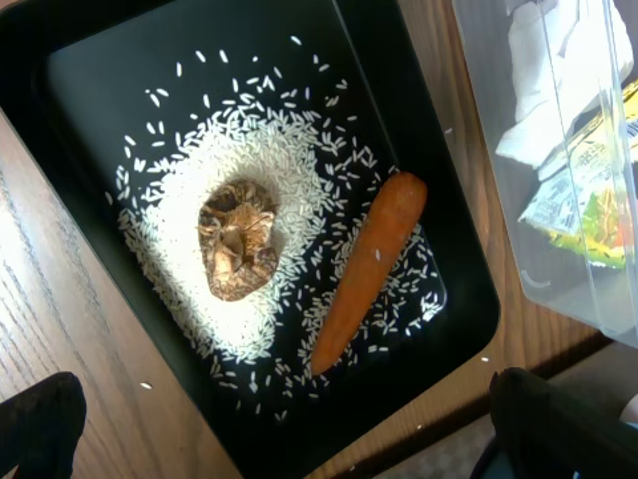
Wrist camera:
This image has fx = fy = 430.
[request] Looking at this photo, what's the depth of the point at (65, 425) in centimetres?
[reply] 8.4 cm
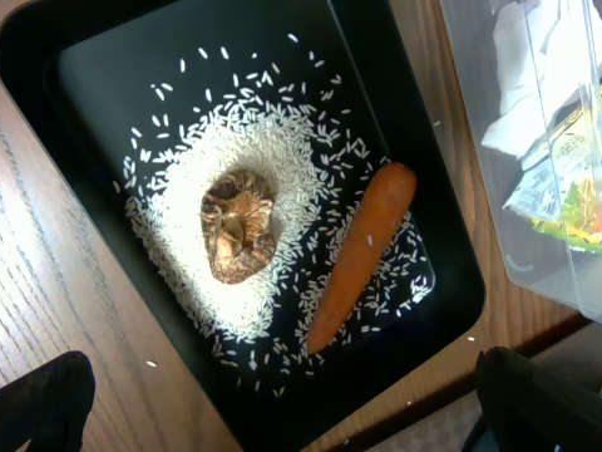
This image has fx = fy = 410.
[request] Looking at this photo, what's the depth of the point at (454, 52) in centimetres?
[reply] 28.1 cm
